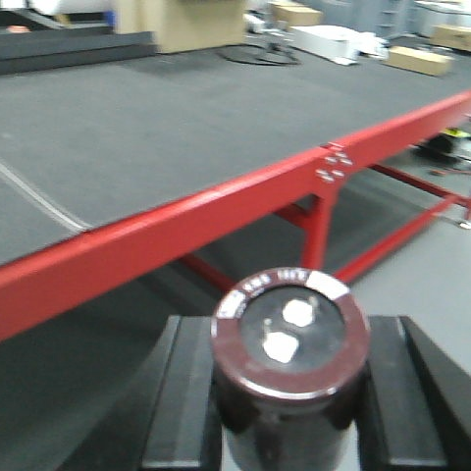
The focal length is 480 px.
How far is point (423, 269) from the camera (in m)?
2.598
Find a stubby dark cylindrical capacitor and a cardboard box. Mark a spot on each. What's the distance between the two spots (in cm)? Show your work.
Stubby dark cylindrical capacitor: pixel (291, 328), depth ~ 10.0 cm
Cardboard box: pixel (427, 63), depth ~ 177.1 cm
Offset across the image ~ 78.3 cm
Depth offset = 177.1 - 10.0 = 167.1 cm
Distance = sqrt(offset across the image**2 + depth offset**2) = sqrt(78.3**2 + 167.1**2) = 184.5 cm
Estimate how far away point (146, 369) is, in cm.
9.7
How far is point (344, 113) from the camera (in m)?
1.210
